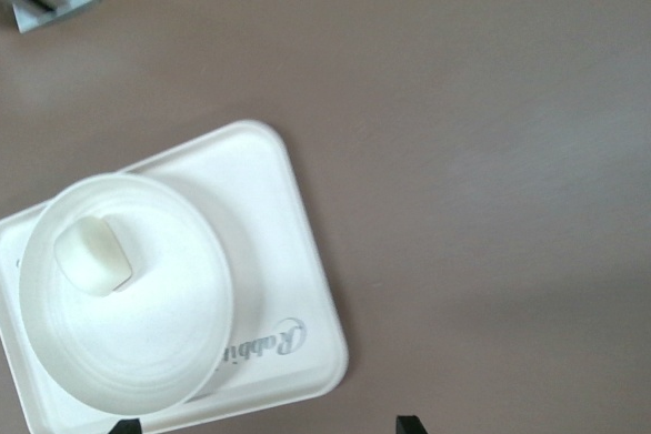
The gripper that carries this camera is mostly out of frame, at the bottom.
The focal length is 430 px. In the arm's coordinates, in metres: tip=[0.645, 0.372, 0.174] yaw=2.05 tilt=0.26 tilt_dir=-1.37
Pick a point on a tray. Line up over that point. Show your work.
Tray: pixel (301, 333)
Spot straight below the gripper: (337, 336)
Gap right in the image: about -0.029 m
Gap up in the image: about 0.001 m
Image right, in the arm's axes = (cos(yaw), sin(yaw)) = (cos(2.05), sin(2.05)) = (-0.461, 0.887)
Image up, in the arm's axes = (-sin(yaw), cos(yaw)) = (-0.887, -0.461)
Move = gap right * image right + gap up * image up = -0.029 * (-0.461, 0.887) + 0.001 * (-0.887, -0.461) = (0.012, -0.026) m
Target = tip + move = (0.645, 0.372) + (0.012, -0.026) = (0.657, 0.346) m
Distance to move = sqrt(0.012^2 + (-0.026)^2) = 0.029 m
Lined up already (within 0.02 m)? 0.029 >= 0.02, so no
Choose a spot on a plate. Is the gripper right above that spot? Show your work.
Plate: pixel (152, 333)
Spot straight below the gripper: (337, 336)
Gap right in the image: about -0.158 m
Gap up in the image: about -0.002 m
Image right, in the arm's axes = (cos(yaw), sin(yaw)) = (cos(2.05), sin(2.05)) = (-0.461, 0.887)
Image up, in the arm's axes = (-sin(yaw), cos(yaw)) = (-0.887, -0.461)
Move = gap right * image right + gap up * image up = -0.158 * (-0.461, 0.887) + (-0.002) * (-0.887, -0.461) = (0.075, -0.139) m
Target = tip + move = (0.645, 0.372) + (0.075, -0.139) = (0.720, 0.233) m
Distance to move = sqrt(0.075^2 + (-0.139)^2) = 0.158 m
Lined up (within 0.02 m)? 0.158 >= 0.02, so no
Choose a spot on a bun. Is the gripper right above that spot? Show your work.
Bun: pixel (93, 255)
Spot straight below the gripper: (337, 336)
Gap right in the image: about -0.181 m
Gap up in the image: about 0.065 m
Image right, in the arm's axes = (cos(yaw), sin(yaw)) = (cos(2.05), sin(2.05)) = (-0.461, 0.887)
Image up, in the arm's axes = (-sin(yaw), cos(yaw)) = (-0.887, -0.461)
Move = gap right * image right + gap up * image up = -0.181 * (-0.461, 0.887) + 0.065 * (-0.887, -0.461) = (0.026, -0.191) m
Target = tip + move = (0.645, 0.372) + (0.026, -0.191) = (0.671, 0.181) m
Distance to move = sqrt(0.026^2 + (-0.191)^2) = 0.193 m
Lined up (within 0.02 m)? 0.193 >= 0.02, so no
